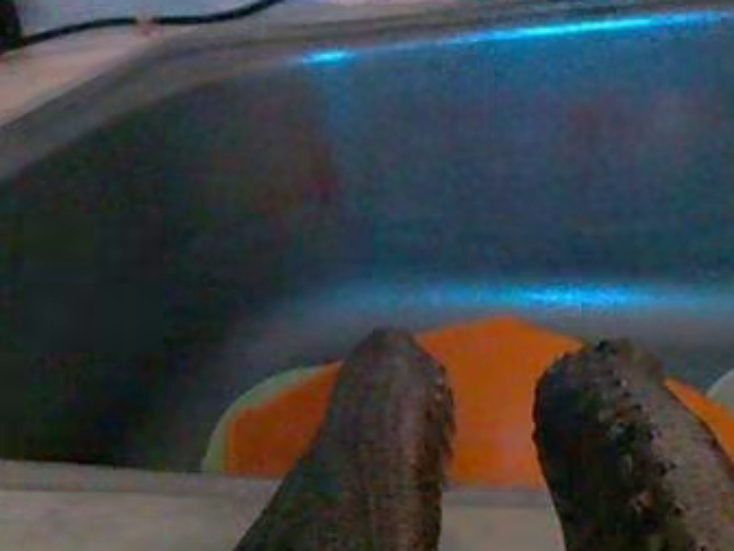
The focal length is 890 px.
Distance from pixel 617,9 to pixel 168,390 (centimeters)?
~30.0 centimeters
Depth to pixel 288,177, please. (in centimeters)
Its depth is about 49.5 centimeters.
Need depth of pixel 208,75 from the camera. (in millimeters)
Roughly 478 millimeters from the viewpoint.
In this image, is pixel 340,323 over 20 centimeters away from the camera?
yes
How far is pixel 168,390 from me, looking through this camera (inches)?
Looks like 17.7 inches.
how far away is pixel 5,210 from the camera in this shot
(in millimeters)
Looks like 376 millimeters.
